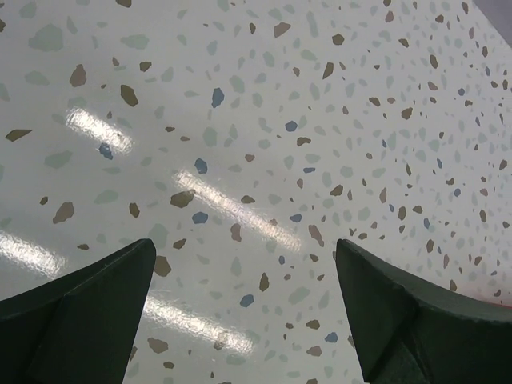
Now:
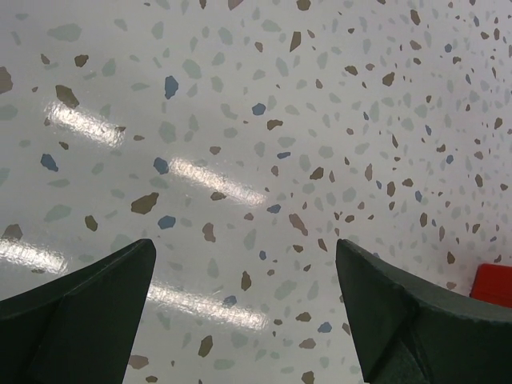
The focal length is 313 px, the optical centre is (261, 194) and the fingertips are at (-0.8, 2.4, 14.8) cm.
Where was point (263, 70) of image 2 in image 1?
[298, 92]
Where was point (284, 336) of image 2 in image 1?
[293, 340]
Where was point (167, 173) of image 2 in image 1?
[205, 173]
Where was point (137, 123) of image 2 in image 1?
[184, 125]
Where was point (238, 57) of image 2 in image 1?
[277, 78]
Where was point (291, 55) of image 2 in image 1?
[323, 82]
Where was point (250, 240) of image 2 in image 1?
[271, 244]
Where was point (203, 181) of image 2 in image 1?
[236, 184]
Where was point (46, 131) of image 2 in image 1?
[107, 123]
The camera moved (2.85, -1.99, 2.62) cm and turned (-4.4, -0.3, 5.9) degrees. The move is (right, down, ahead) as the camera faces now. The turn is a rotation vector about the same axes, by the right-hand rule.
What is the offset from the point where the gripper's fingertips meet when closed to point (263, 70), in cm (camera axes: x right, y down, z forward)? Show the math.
Match in image 1: (298, 92)
Lens distortion: small
Without the rotation = (298, 92) rotated by (4.4, 0.3, -5.9) degrees = (289, 61)
Shift in x = 289 − 263 = 26 px
Pixels from centre = 289 − 261 = 28 px
Depth = (focal length × move right − pixels from centre × move ahead) ÷ shift = (313 × 2.85 − 28 × 2.62) ÷ 26 = (892.05 − 73.36) ÷ 26 = 818.69 ÷ 26 = 31.5 cm
Right of the camera = (x − centre x) × depth ÷ focal length = (263 − 261) × 31.5 ÷ 313 = 0.2 cm
Down from the camera = (y − centre y) × depth ÷ focal length = (70 − 194) × 31.5 ÷ 313 = -12.5 cm
From the fingertips = (right, down, depth) − fingertips = (0.2, -12.5, 31.5) − (-0.8, 2.4, 14.8) = (1.0, -14.9, 16.7) cm
Between the fingers? no
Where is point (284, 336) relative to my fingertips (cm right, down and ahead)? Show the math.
Match in image 1: (293, 340)
Lens distortion: small
Without the rotation = (293, 340) rotated by (4.4, 0.3, -5.9) degrees = (307, 308)
Shift in y = 308 − 336 = -28 px
Pixels from centre = 308 − 194 = 114 px
Depth = (focal length × move down − pixels from centre × move ahead) ÷ shift = (313 × (-1.99) − 114 × 2.62) ÷ (-28) = (-622.87 − 298.68) ÷ (-28) = -921.55 ÷ (-28) = 32.9 cm
Right of the camera = (x − centre x) × depth ÷ focal length = (284 − 261) × 32.9 ÷ 313 = 2.4 cm
Down from the camera = (y − centre y) × depth ÷ focal length = (336 − 194) × 32.9 ÷ 313 = 14.9 cm
From the fingertips = (right, down, depth) − fingertips = (2.4, 14.9, 32.9) − (-0.8, 2.4, 14.8) = (3.2, 12.5, 18.1) cm
Between the fingers? no
